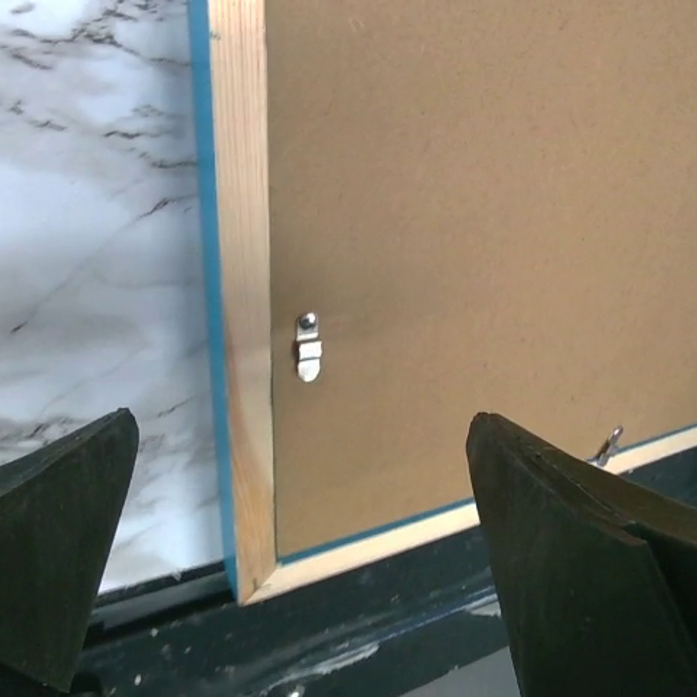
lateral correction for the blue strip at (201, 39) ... left
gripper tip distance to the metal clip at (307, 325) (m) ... 0.051
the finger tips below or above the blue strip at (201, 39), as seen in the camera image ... below
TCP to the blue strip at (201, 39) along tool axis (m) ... 0.073
